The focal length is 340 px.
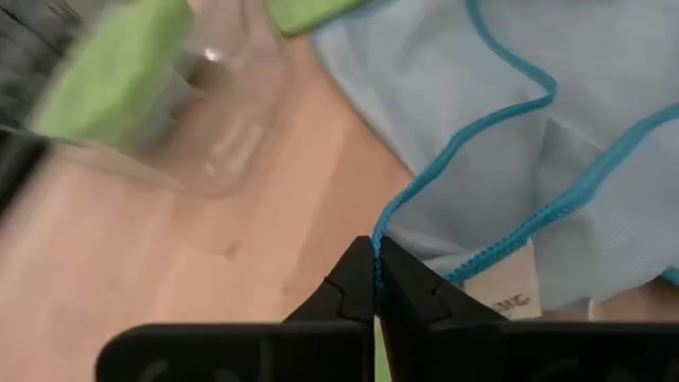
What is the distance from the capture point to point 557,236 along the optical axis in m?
0.181

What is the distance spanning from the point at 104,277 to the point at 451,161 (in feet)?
0.894

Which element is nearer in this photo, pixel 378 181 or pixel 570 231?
pixel 570 231

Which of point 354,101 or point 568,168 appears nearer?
point 568,168

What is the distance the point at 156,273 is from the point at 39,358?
107mm

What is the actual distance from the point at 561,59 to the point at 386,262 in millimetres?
229

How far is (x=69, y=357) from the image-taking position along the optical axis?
24.5 centimetres

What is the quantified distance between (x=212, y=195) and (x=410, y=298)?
23.1cm

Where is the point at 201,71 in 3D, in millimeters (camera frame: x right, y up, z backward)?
(-137, 118, -330)

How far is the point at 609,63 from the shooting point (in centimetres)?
22.2

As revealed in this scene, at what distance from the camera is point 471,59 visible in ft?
0.826

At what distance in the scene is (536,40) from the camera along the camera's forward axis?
0.799ft

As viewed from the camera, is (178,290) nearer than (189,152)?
Yes

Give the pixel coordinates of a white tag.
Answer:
(510, 302)

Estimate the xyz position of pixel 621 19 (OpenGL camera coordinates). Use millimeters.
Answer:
(190, 119, -232)

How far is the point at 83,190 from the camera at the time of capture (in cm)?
31.1

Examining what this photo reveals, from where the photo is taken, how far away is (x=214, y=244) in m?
0.249

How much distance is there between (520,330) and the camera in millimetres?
35
